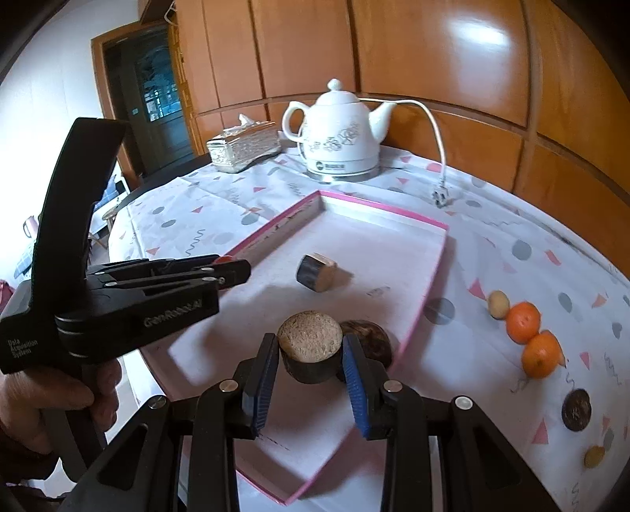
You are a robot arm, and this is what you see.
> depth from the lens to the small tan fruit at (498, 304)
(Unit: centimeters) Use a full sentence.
Looking through the camera, the small tan fruit at (498, 304) is about 17.9 cm away.
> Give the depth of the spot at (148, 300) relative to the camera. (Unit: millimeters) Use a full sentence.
The spot at (148, 300) sits 80 mm from the camera.
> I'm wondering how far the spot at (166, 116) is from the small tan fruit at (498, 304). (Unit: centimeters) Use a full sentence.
The spot at (166, 116) lies at a distance from the small tan fruit at (498, 304) of about 459.9 cm.
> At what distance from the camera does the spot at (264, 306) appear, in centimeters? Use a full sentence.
The spot at (264, 306) has a depth from the camera of 22.4 cm.
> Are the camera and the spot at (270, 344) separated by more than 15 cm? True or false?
false
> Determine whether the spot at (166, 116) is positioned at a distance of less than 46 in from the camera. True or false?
false
